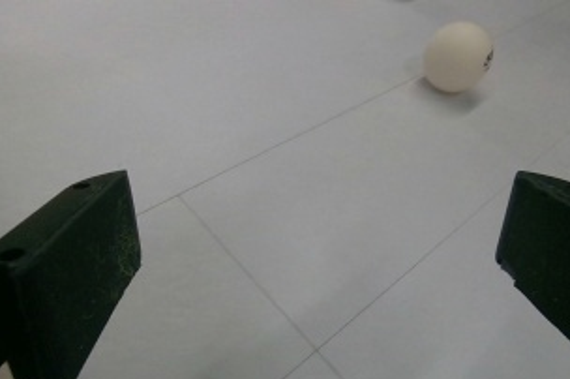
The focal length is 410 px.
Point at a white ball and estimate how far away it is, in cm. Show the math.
Position in the image: (460, 51)
Endpoints: (435, 34), (479, 78)
Apparent size = √((479 - 435)² + (78 - 34)²) = 62 px
True size ≈ 3.6 cm
Depth = focal length × true size / apparent size = 410 × 3.6 / 62 = 23.8 cm
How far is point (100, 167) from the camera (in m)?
0.187
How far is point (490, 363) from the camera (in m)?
0.146
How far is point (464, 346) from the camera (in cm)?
14.9
